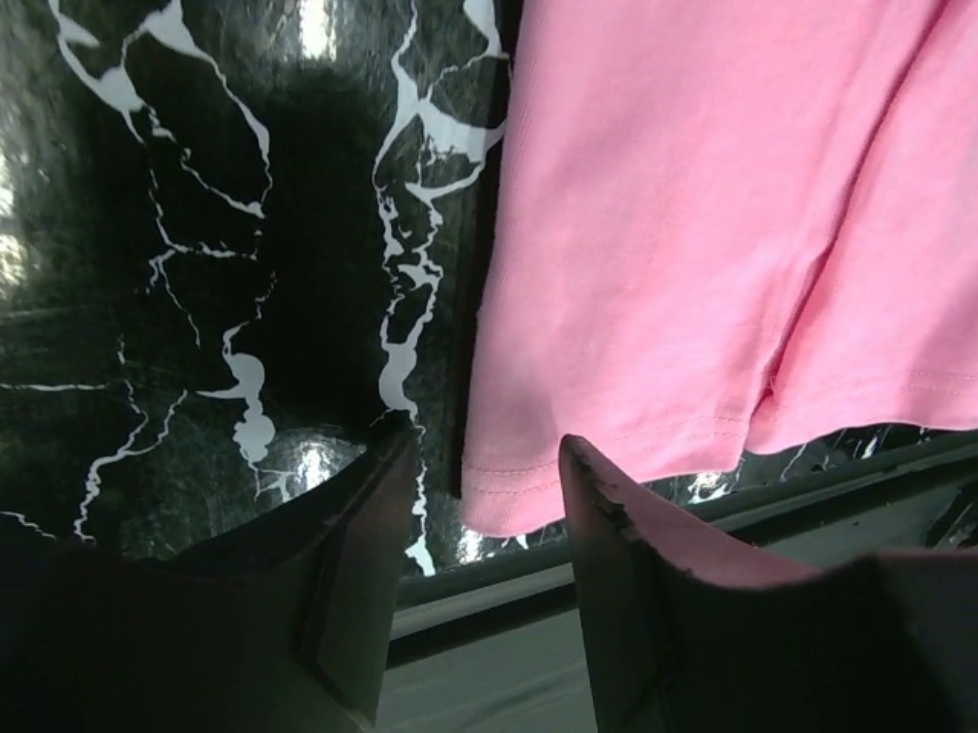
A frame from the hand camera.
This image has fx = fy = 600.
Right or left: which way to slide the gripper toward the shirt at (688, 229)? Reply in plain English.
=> Relative to the end effector, the shirt at (688, 229) falls on the right.
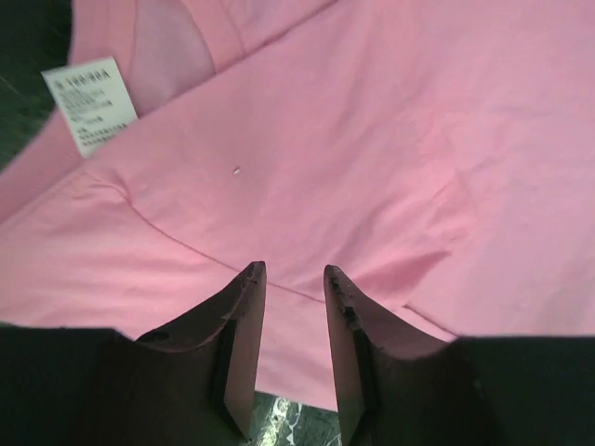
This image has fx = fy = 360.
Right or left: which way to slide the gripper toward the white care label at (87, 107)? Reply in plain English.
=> Relative to the end effector, the white care label at (87, 107) falls on the left.
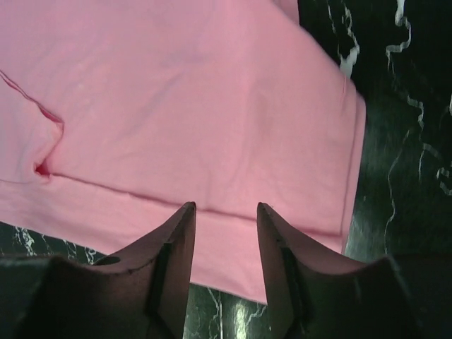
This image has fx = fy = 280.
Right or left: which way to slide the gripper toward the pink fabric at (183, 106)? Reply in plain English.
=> Relative to the end effector, the pink fabric at (183, 106) falls on the left.
